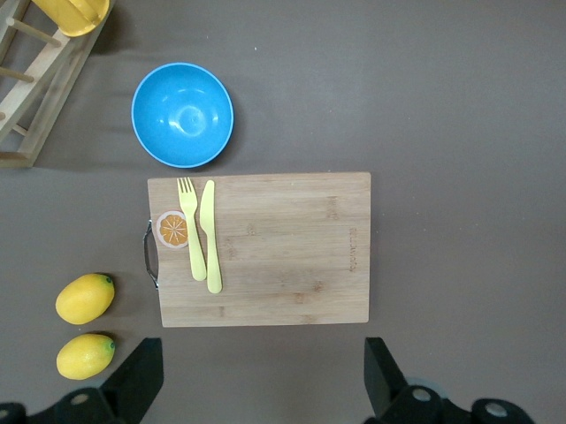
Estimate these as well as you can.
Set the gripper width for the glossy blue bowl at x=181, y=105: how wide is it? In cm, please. 13.3 cm
